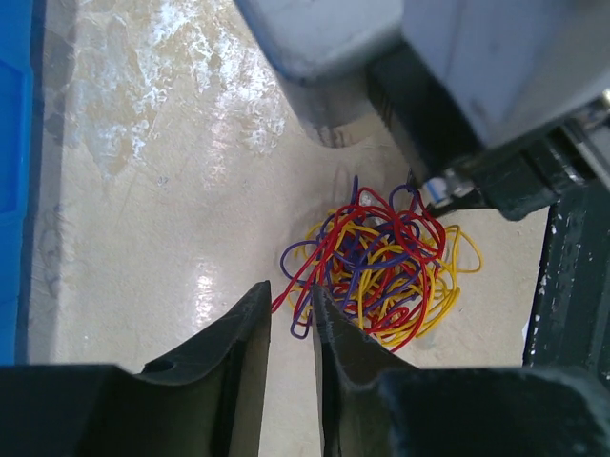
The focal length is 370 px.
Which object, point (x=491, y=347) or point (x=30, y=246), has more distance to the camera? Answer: point (x=491, y=347)
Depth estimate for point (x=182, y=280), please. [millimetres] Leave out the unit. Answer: 217
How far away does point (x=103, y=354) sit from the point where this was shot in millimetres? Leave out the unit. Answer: 217
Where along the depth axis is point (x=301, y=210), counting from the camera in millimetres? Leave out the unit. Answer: 219
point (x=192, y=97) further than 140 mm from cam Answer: Yes.
